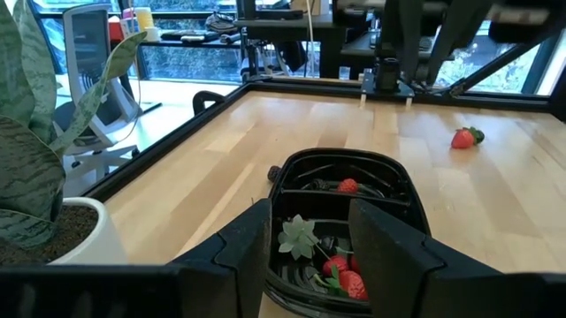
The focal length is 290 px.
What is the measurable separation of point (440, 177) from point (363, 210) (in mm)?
376

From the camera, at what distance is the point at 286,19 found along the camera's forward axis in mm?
1053

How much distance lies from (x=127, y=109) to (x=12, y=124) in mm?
1687

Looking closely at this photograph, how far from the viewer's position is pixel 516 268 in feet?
0.89

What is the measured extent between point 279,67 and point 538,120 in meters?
2.43

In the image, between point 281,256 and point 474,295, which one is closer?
point 474,295

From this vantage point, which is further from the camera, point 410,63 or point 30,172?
point 410,63

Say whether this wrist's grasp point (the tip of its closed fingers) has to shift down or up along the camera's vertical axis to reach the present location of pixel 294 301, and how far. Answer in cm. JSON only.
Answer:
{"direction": "down", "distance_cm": 7.9}

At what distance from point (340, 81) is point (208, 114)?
1.287ft

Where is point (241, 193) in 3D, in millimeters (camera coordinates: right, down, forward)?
(-58, 41, 383)

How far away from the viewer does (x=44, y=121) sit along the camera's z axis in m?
0.21

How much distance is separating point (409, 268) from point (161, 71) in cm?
387.6

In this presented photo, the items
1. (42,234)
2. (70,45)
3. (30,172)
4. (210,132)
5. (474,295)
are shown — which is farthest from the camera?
(70,45)

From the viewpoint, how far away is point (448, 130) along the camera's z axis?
1.813 ft

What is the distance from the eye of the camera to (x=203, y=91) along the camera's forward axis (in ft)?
2.12

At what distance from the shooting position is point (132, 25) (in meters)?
1.90

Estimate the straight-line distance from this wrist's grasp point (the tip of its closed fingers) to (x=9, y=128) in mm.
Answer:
158

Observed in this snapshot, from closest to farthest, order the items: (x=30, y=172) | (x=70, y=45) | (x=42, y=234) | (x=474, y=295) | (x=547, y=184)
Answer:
(x=474, y=295) → (x=30, y=172) → (x=42, y=234) → (x=547, y=184) → (x=70, y=45)

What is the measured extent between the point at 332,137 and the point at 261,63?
2.04 meters

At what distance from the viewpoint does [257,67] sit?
223.9 cm

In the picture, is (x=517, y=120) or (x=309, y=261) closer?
(x=309, y=261)

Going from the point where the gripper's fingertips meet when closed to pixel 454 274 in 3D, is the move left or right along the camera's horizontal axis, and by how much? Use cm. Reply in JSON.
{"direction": "right", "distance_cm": 2.3}

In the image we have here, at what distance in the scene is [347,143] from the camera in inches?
20.01

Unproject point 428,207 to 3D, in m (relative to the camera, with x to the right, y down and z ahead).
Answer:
(0.177, 0.056, 0.354)

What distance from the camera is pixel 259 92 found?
2.529 feet

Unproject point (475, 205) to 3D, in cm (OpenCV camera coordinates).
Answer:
(23.8, 5.4, 35.6)

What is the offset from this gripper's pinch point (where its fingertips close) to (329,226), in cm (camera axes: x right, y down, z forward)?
(3.9, 5.3, 21.2)
